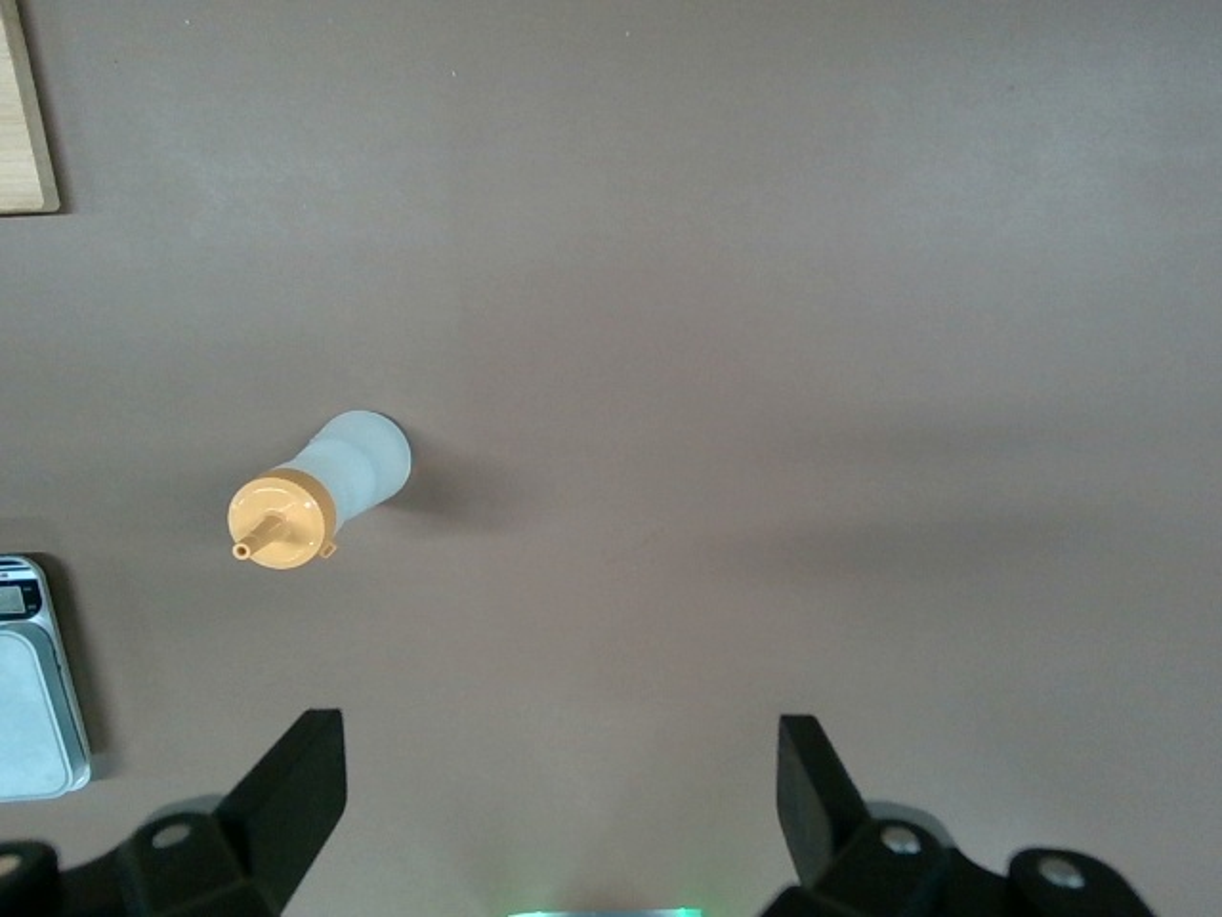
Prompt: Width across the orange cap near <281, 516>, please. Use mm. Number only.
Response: 55

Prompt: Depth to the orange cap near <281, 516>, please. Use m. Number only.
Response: 0.398

